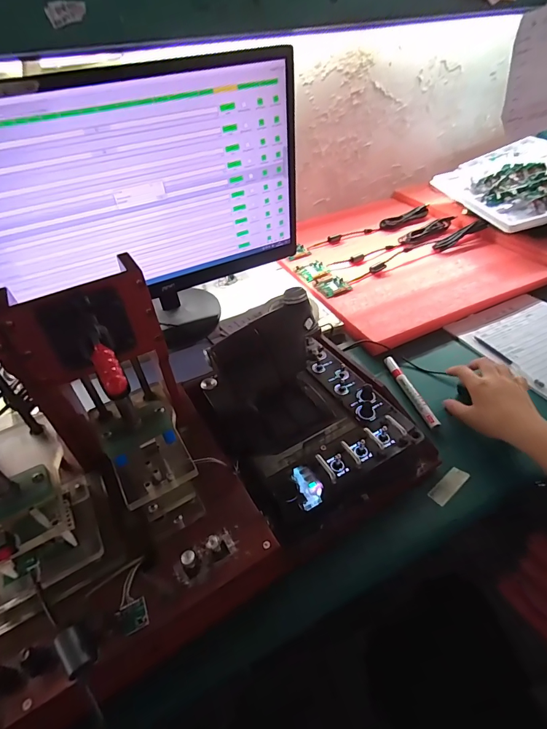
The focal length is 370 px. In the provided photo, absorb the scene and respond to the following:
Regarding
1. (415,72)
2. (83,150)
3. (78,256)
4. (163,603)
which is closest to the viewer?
(163,603)

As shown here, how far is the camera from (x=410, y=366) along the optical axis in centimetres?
58.8

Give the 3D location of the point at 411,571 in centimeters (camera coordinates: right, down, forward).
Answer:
(23.8, 35.8, 64.3)

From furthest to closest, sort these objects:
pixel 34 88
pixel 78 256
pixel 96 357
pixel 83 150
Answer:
pixel 78 256, pixel 83 150, pixel 34 88, pixel 96 357

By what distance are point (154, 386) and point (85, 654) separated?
24.0 centimetres

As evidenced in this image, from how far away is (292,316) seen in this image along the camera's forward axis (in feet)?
1.513

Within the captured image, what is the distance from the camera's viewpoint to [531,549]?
0.515 metres

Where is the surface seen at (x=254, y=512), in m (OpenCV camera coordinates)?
(-0.018, 0.141, 0.355)

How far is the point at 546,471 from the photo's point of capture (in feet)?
1.324

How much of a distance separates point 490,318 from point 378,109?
22.19 inches

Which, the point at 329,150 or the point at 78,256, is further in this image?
the point at 329,150

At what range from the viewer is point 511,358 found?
57.6cm

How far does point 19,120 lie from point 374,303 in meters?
0.560

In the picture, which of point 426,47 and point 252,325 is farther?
point 426,47

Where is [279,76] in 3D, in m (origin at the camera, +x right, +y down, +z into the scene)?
(0.008, -0.397, 0.513)

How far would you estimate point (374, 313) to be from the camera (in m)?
0.654

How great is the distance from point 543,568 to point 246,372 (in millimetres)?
479

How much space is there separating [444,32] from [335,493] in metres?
1.017

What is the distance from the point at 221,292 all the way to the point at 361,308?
27.8cm

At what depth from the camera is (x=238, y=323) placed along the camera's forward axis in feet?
2.182

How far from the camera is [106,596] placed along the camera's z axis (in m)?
0.312

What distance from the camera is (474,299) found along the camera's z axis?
65.2cm

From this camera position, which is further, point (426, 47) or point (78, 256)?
point (426, 47)
